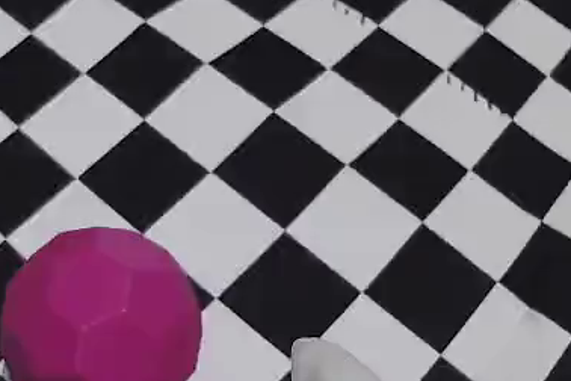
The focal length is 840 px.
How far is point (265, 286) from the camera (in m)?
0.16
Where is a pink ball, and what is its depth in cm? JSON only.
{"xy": [100, 312], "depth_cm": 12.3}
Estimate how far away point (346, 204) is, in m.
0.17
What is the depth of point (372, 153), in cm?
17.7
